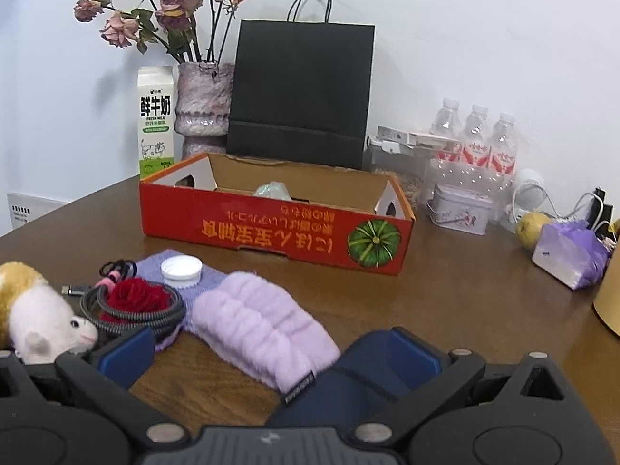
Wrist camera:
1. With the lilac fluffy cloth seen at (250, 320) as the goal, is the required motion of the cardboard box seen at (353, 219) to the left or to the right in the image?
left
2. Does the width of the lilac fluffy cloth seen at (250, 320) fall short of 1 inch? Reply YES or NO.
NO
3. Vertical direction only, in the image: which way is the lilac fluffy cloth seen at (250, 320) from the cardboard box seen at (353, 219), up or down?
down
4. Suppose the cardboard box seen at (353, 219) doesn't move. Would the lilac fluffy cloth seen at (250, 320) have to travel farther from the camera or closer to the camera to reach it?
farther
